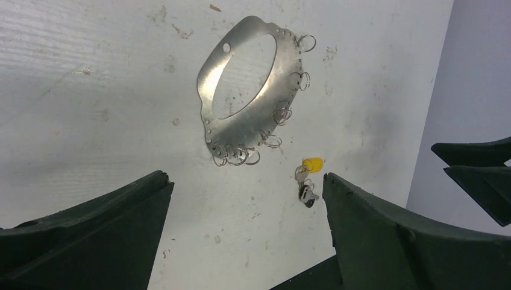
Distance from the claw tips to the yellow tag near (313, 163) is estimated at 252 millimetres.
